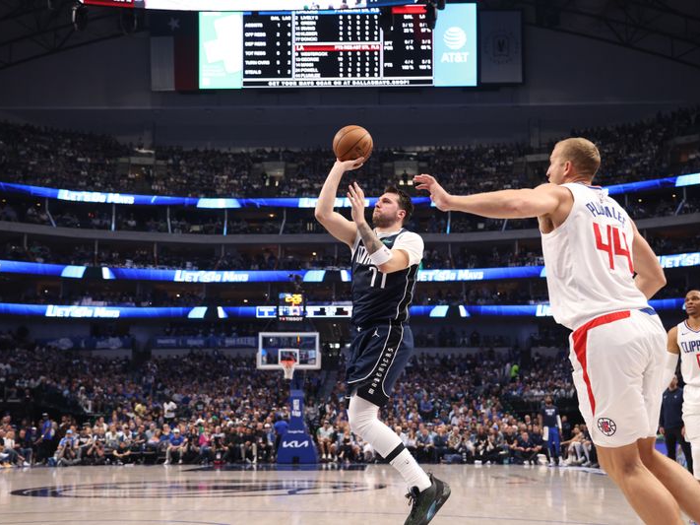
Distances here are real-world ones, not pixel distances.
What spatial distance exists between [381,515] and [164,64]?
43263 millimetres

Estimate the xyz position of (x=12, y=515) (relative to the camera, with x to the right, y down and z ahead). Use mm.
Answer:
(-3630, 2720, 8732)

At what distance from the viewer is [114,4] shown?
23477 mm

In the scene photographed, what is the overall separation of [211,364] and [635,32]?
31.2 m

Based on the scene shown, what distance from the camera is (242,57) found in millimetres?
42671

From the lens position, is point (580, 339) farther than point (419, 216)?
No

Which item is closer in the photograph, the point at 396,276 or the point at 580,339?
the point at 580,339

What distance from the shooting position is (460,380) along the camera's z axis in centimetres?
3943

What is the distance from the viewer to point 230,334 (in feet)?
153

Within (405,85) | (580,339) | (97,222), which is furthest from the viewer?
(97,222)

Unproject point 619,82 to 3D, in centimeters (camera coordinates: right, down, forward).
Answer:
(1656, -1106, 4956)

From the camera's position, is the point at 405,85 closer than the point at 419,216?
Yes

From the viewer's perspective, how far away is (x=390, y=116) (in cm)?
5117

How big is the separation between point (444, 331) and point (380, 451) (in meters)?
41.6

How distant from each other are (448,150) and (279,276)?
45.0 feet

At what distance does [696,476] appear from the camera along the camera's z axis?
25.1 ft

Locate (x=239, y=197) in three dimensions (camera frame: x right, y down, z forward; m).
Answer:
(-6.69, -3.94, 49.21)

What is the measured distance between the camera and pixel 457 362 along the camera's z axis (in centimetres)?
4261

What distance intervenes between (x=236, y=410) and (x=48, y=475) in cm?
1429

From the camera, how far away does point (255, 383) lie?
129 feet

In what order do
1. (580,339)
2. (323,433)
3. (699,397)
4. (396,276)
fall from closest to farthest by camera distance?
(580,339) → (396,276) → (699,397) → (323,433)

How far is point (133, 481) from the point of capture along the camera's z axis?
1562 cm

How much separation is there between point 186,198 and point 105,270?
6452mm
